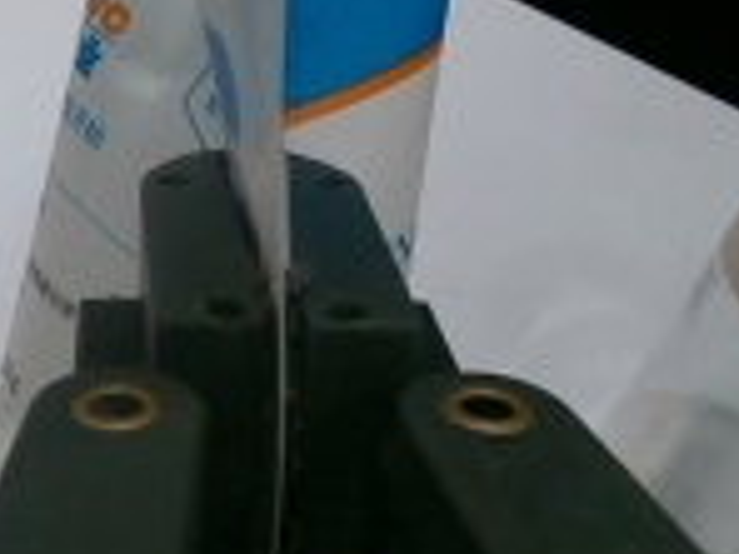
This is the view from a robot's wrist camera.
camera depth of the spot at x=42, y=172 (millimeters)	370
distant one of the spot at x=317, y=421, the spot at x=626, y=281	spot at x=626, y=281
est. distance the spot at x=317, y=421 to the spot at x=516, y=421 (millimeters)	16
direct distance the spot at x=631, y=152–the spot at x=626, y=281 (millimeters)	95
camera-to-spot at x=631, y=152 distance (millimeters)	489
